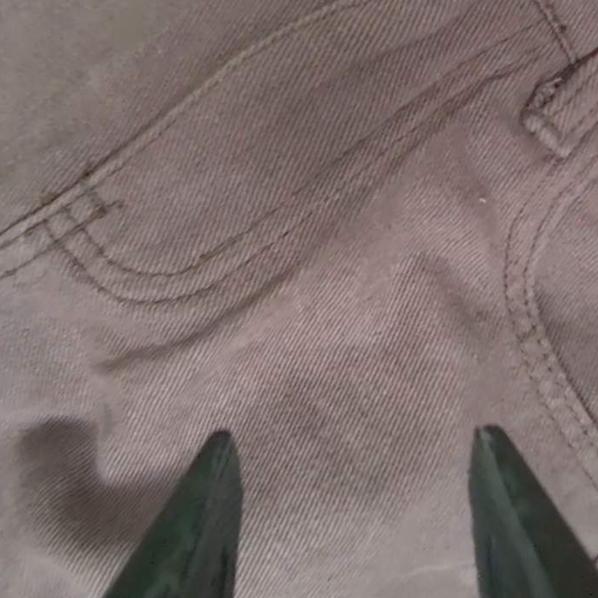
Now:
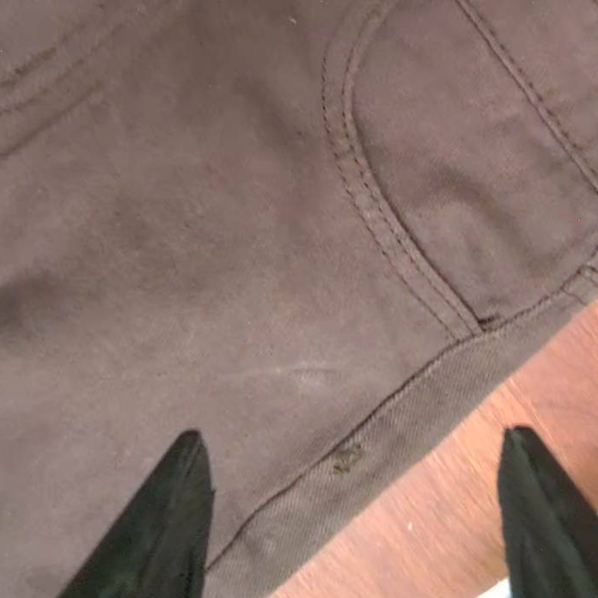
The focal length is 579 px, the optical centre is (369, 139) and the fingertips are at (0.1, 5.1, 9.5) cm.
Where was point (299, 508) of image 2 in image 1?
out of view
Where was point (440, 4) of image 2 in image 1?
out of view
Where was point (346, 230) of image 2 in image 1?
[529, 421]
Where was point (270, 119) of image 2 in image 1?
[452, 301]
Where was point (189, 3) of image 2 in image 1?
[381, 188]
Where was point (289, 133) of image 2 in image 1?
[471, 315]
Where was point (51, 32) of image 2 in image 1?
[241, 219]
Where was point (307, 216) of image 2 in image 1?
[490, 405]
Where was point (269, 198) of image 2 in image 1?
[455, 391]
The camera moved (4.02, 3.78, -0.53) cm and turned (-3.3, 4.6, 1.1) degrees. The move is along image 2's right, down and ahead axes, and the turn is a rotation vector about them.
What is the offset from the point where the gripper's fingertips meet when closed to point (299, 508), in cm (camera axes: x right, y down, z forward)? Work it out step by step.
Same point in image 1: out of view, so can't triangulate
Depth ≈ 20.3 cm
Right of the camera ≈ -2.4 cm
Down from the camera ≈ 12.1 cm
From the fingertips = (right, down, depth) − fingertips = (-2.4, 12.1, 20.3) − (0.1, 5.1, 9.5) = (-2.5, 7.0, 10.8) cm
Between the fingers? no
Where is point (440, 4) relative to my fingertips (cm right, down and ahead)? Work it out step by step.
Same point in image 1: out of view, so can't triangulate
Depth ≈ 17.2 cm
Right of the camera ≈ 2.1 cm
Down from the camera ≈ -3.7 cm
From the fingertips = (right, down, depth) − fingertips = (2.1, -3.7, 17.2) − (0.1, 5.1, 9.5) = (2.0, -8.8, 7.7) cm
Between the fingers? no
